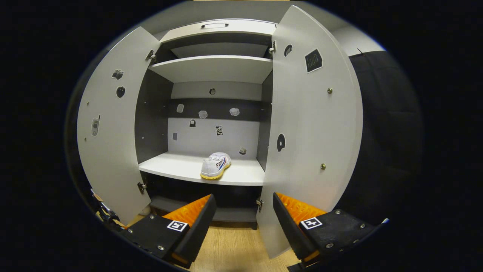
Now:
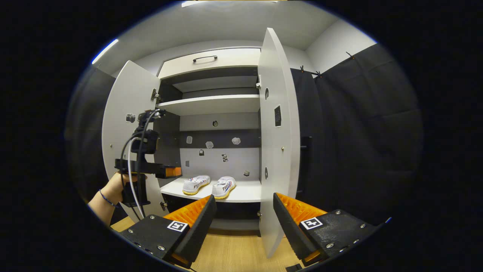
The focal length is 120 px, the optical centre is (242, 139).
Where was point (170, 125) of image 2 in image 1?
[161, 92]
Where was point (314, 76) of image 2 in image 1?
hidden
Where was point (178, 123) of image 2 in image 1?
[170, 91]
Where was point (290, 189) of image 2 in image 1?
[353, 151]
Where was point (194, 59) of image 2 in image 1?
[203, 25]
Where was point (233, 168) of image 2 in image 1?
[228, 143]
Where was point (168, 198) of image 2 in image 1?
[149, 178]
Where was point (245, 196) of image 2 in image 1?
[243, 178]
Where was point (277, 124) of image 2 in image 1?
[313, 68]
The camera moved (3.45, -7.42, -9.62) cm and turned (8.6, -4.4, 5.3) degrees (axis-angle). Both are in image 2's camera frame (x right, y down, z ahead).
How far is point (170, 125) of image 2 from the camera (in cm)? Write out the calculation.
In image 1: (161, 92)
Lens distortion: too large to triangulate
Depth by eye: about 62.5 cm
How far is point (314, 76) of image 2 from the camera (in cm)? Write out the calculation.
In image 1: hidden, so can't triangulate
Depth by eye: about 87.2 cm
